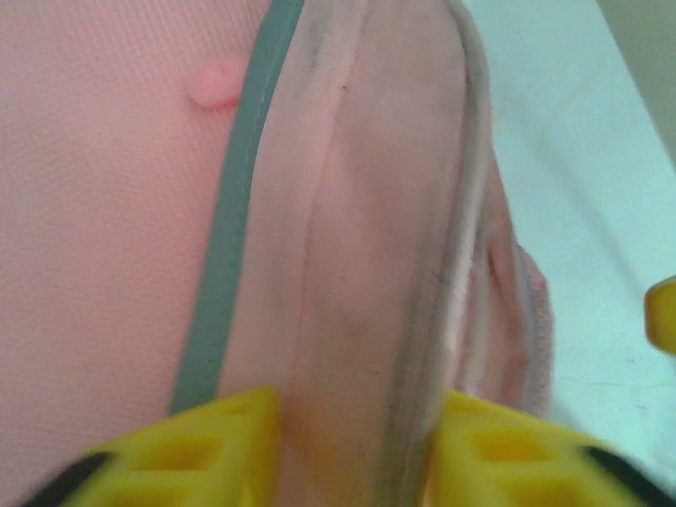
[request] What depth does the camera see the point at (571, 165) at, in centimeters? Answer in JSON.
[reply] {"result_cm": 33.3}
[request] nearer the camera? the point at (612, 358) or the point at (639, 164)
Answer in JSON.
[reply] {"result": "point at (612, 358)"}
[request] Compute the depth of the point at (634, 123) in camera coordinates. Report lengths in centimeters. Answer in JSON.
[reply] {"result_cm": 38.4}
